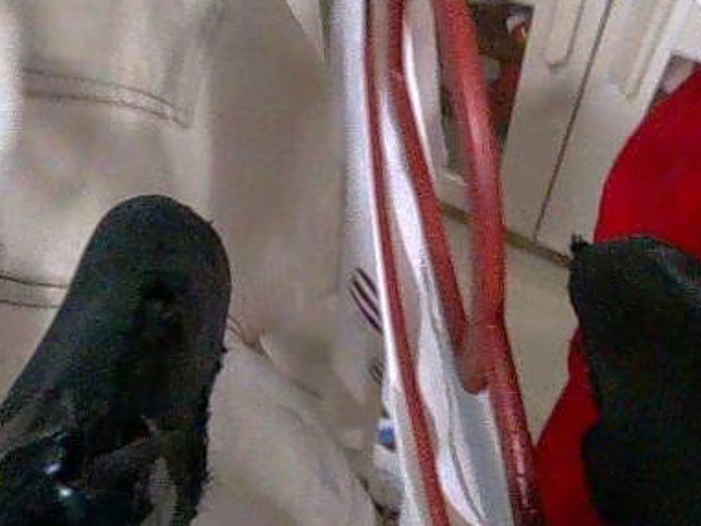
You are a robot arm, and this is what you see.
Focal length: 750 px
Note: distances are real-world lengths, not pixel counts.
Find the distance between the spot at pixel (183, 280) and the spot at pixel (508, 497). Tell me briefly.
Estimated: 5.7 centimeters.
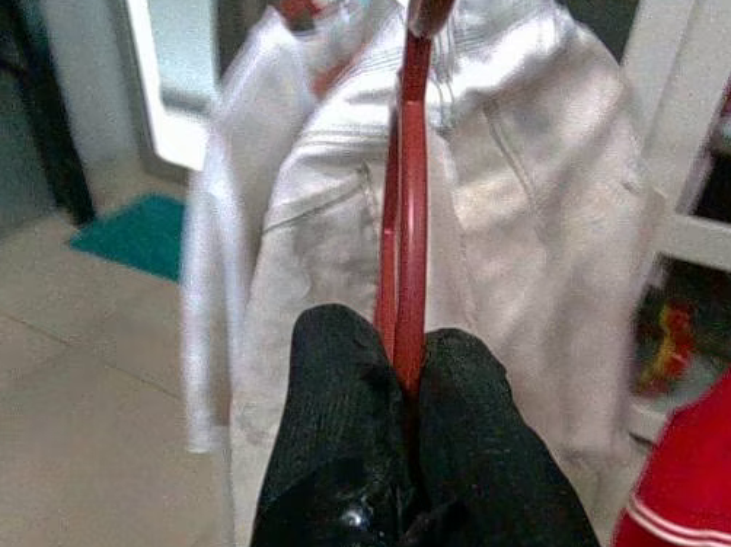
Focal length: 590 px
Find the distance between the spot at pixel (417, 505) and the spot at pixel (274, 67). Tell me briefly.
Estimated: 27.3 centimeters.
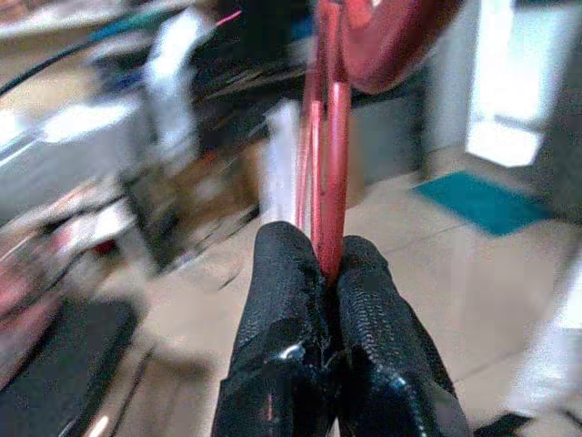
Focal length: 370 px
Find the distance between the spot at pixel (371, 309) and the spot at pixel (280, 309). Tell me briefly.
Estimated: 1.6 centimeters.
